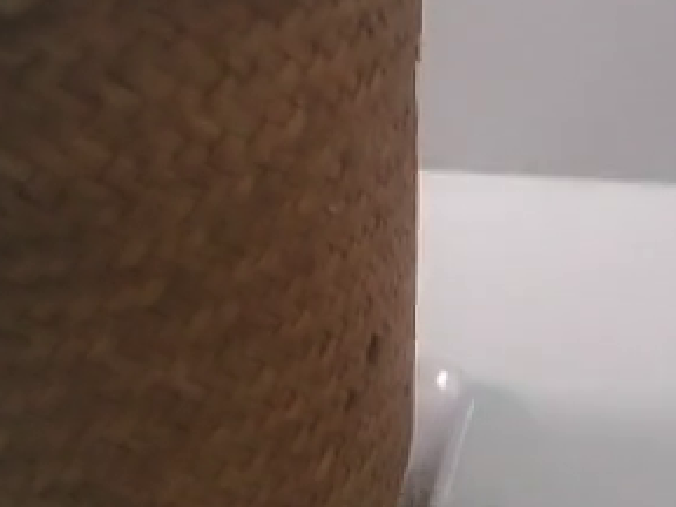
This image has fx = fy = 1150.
Q1. What distance is there between the spot at pixel 611,388 and the spot at pixel 376,207? Give it in mm. A rough figure will do.
A1. around 222 mm

Q2. Which one's further back, the straw basket near 71,249 or the spot at pixel 440,395?
A2. the spot at pixel 440,395

Q3. Need depth of the spot at pixel 376,207 from the camera. Give it in mm. A rough figure will do.
A3. around 312 mm

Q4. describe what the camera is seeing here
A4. A brown woven basket-like object fills the left side up close, with a shiny, pale, partly hidden object beside it on a white surface and a grey background behind.

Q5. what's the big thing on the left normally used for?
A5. holding or carrying things

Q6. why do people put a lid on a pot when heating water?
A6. A lid keeps the heat in so the water boils faster.

Q7. What's the depth to the spot at pixel 674,195? Give it in mm. A rough figure will do.
A7. around 684 mm

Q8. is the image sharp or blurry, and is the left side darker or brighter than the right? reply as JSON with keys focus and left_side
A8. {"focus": "blurry", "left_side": "darker"}

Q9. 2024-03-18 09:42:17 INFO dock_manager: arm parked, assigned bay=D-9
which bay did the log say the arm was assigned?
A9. The arm was assigned bay D-9.

